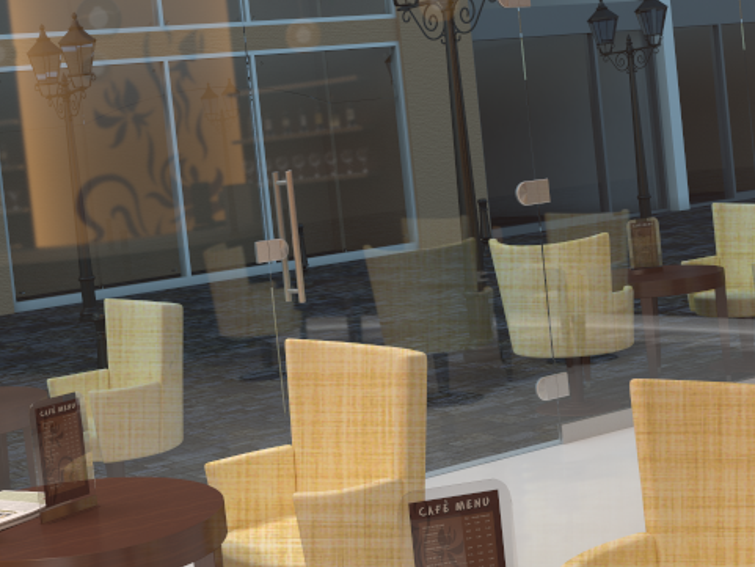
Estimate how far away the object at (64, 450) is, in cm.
390.4
